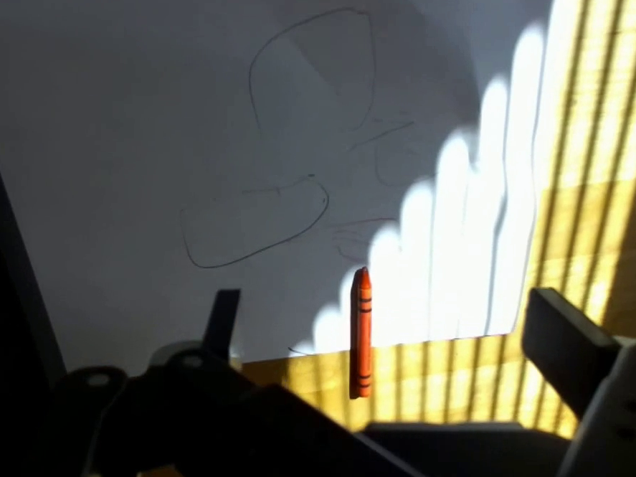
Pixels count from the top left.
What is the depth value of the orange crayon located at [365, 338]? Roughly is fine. Roughly 0.29 m from the viewpoint.
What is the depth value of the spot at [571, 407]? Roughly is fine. Roughly 0.14 m from the viewpoint.
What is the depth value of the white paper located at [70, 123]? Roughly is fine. Roughly 0.21 m from the viewpoint.
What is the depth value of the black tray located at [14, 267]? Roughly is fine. Roughly 0.20 m from the viewpoint.
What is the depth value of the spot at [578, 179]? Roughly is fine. Roughly 0.27 m from the viewpoint.
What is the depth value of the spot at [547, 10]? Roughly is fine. Roughly 0.23 m from the viewpoint.
